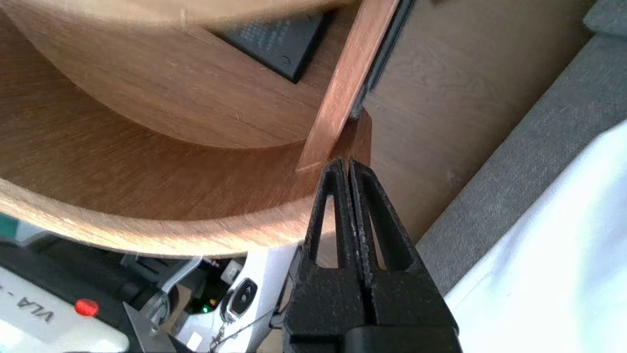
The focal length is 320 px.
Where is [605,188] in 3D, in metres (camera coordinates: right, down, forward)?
(0.297, 0.010, 0.323)

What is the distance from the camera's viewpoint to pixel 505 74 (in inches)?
24.92

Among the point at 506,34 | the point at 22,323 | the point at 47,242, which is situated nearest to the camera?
the point at 22,323

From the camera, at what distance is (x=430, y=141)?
72.2cm

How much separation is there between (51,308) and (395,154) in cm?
65.8

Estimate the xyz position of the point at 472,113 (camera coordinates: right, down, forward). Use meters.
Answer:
(0.334, -0.141, 0.676)

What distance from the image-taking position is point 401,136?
0.734 meters

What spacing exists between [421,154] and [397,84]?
170 mm

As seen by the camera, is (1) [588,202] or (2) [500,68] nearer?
(1) [588,202]

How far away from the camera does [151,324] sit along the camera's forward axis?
359mm

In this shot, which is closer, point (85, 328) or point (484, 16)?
point (85, 328)

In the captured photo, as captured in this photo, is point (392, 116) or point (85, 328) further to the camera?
point (392, 116)

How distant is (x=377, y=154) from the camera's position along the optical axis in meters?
0.765

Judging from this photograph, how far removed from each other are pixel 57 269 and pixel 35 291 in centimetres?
5.5

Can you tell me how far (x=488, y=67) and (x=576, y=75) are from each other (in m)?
0.183

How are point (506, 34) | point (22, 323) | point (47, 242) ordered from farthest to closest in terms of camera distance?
point (506, 34) → point (47, 242) → point (22, 323)

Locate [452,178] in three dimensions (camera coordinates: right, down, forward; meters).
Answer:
(0.318, 0.000, 0.739)

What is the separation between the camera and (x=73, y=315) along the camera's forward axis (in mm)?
309

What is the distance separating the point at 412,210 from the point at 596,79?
447 mm

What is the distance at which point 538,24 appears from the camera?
0.597 metres

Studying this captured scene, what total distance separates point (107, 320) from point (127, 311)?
0.030 metres

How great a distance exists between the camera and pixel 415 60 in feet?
2.195

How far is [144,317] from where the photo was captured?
1.190ft
